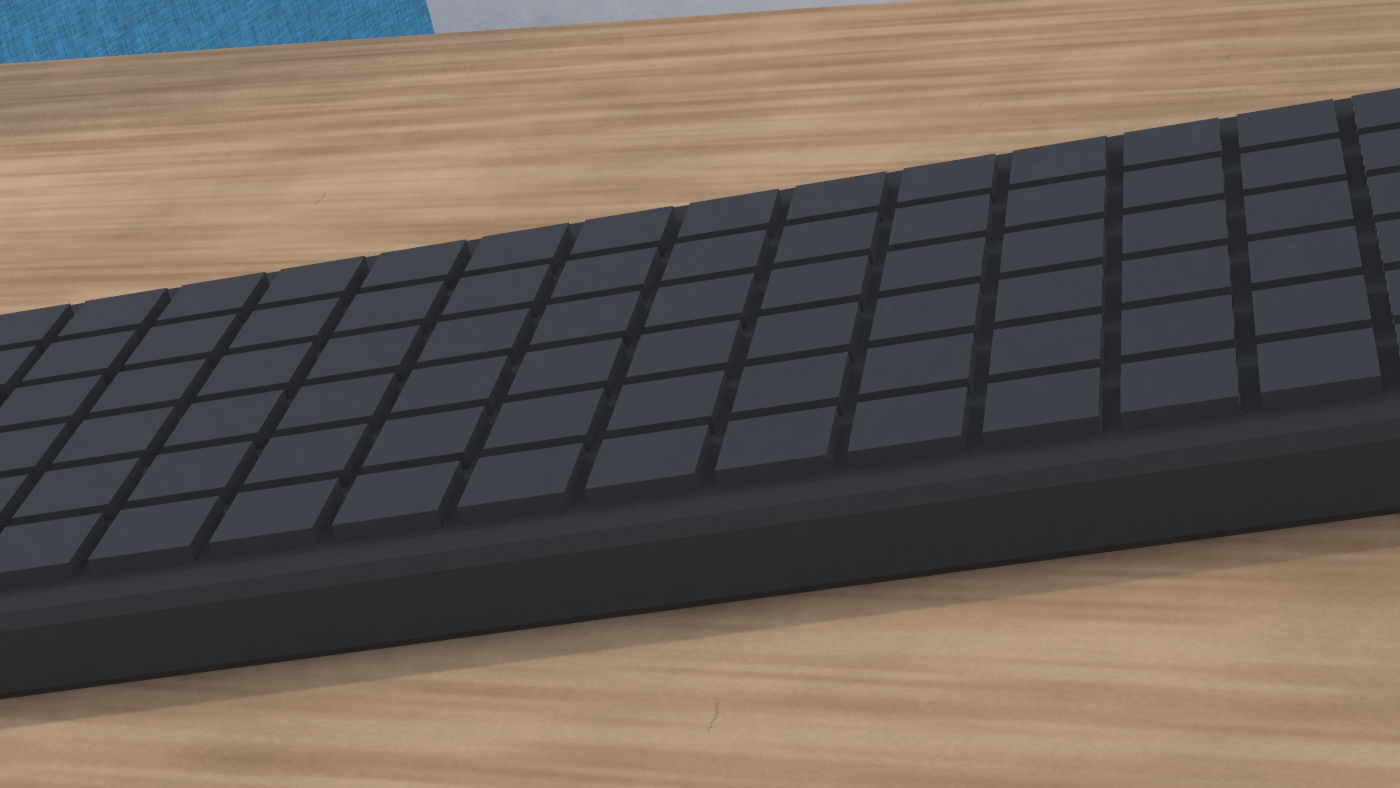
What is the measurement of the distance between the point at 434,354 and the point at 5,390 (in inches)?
3.30

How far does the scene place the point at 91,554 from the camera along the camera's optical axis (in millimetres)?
443

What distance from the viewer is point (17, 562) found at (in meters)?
0.45

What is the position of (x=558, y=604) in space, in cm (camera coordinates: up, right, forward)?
(-3.0, -2.0, 42.3)

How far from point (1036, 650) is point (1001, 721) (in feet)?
0.06

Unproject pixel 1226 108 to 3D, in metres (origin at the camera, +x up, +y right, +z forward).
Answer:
(0.053, 0.098, 0.559)

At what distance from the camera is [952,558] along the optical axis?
41.2 cm

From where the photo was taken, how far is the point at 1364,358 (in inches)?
16.08

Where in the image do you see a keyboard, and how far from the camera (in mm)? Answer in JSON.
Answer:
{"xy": [711, 402], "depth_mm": 444}

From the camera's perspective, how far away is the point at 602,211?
58.3 cm

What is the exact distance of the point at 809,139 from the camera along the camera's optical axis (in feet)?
1.95

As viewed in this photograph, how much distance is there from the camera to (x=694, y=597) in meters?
0.42

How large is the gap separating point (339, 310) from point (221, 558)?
3.55 inches

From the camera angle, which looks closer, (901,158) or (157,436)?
(157,436)

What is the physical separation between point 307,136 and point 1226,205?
26.1 centimetres

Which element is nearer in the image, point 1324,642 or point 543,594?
point 1324,642

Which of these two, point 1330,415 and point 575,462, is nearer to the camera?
point 1330,415

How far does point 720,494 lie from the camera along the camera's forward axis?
1.382 ft
